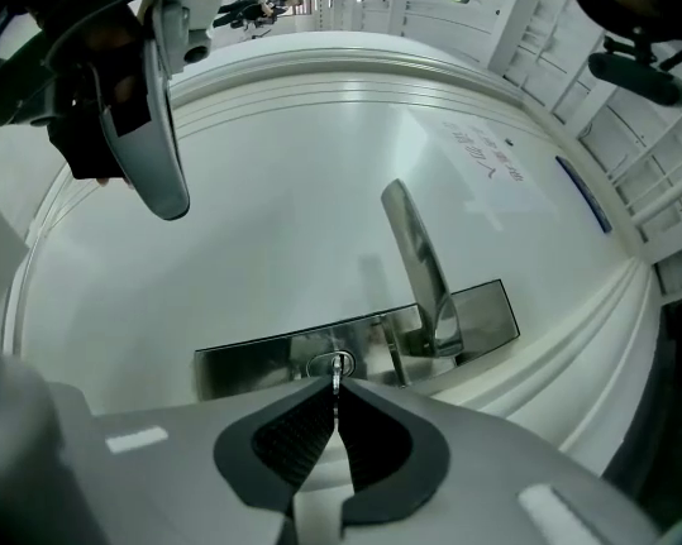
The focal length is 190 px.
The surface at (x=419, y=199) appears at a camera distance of 9.1 inches.
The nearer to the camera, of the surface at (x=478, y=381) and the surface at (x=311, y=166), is the surface at (x=478, y=381).
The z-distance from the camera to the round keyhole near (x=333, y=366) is 5.7 inches.
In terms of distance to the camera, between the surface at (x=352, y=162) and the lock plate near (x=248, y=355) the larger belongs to the surface at (x=352, y=162).
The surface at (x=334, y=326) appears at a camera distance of 6.3 inches.
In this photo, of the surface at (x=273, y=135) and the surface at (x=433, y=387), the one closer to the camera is the surface at (x=433, y=387).
